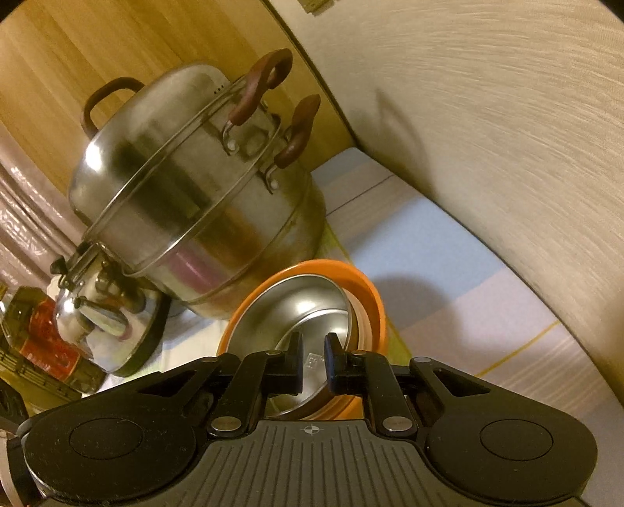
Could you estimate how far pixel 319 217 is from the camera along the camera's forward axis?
0.358 m

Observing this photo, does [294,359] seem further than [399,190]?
No

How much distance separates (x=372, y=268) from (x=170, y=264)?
0.704 ft

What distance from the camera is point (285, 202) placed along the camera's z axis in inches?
11.93

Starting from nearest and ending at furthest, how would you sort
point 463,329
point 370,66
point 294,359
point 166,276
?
point 294,359 → point 463,329 → point 370,66 → point 166,276

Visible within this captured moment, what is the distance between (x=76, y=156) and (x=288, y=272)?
1.614ft

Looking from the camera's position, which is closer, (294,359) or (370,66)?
(294,359)

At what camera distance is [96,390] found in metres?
0.499

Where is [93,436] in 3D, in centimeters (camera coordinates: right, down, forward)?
(-4.6, 3.6, 4.2)

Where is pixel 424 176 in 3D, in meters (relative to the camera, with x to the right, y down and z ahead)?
(0.140, -0.112, 0.327)

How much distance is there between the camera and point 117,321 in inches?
15.43

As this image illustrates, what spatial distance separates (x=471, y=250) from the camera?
0.253 m

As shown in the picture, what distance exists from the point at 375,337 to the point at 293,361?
0.278 ft

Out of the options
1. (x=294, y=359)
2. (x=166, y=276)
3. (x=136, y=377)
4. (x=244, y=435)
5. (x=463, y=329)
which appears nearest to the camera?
(x=244, y=435)

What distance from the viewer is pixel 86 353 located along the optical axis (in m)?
0.415

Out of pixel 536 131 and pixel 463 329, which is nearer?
pixel 536 131

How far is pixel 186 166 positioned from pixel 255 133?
7.8 cm

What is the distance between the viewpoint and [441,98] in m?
0.181

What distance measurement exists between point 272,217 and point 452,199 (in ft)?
0.644

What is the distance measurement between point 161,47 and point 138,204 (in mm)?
330

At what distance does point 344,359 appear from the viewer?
10.1 cm

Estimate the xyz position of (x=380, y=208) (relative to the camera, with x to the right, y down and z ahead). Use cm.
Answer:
(9.1, -7.7, 36.3)

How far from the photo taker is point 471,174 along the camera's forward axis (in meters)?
0.216
